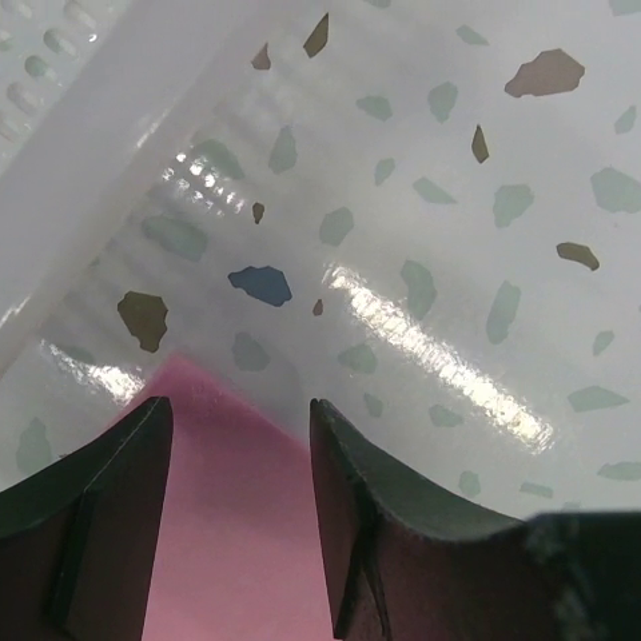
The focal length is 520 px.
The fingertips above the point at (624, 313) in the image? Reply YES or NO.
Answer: NO.
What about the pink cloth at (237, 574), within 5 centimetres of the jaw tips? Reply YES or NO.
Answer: NO.
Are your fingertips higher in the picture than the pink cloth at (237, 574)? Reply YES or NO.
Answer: YES.
